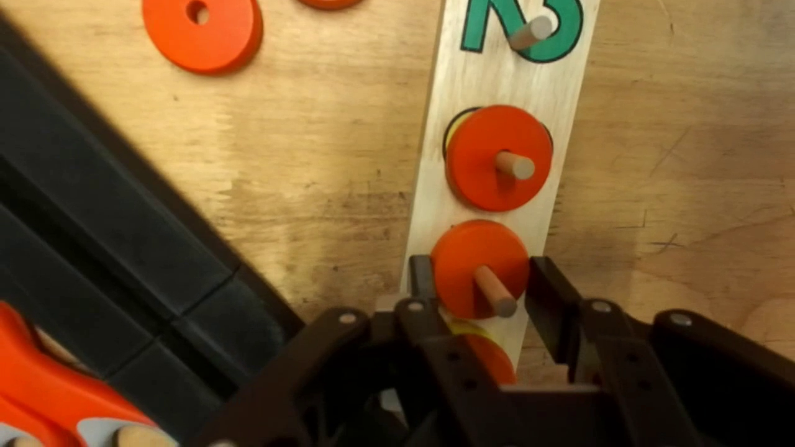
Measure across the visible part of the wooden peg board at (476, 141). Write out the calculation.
Real size ≈ 5.5 cm
Endpoints: (424, 133), (564, 156)
Size in the image = √((564 - 424)² + (156 - 133)²) = 142 px
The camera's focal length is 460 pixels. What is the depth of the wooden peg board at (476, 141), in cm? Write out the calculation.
Distance = focal length × real size / size in the image = 460 × 5.5 / 142 = 17.8 cm
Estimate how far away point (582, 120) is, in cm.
17.8
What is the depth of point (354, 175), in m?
0.175
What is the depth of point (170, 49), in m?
0.150
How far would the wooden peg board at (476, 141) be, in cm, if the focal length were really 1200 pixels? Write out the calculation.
Distance = focal length × real size / size in the image = 1200 × 5.5 / 142 = 46.5 cm
